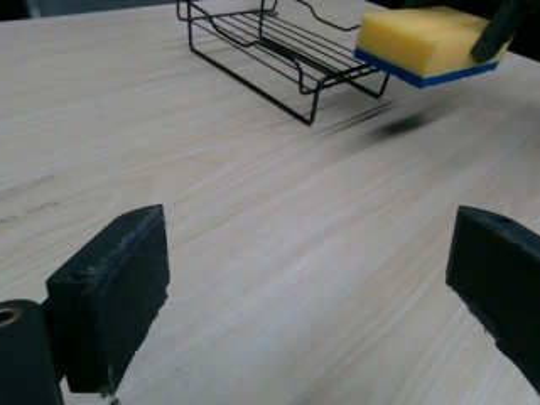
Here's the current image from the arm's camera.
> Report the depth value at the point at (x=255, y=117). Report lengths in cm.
33.0 centimeters
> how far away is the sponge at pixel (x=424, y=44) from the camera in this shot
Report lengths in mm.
241 millimeters
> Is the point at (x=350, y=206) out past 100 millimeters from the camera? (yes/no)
Yes
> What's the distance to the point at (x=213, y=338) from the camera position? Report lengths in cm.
17.7 centimeters
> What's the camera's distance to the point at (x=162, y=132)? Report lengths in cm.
29.8 centimeters
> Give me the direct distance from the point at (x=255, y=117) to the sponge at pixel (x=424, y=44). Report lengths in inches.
5.9 inches
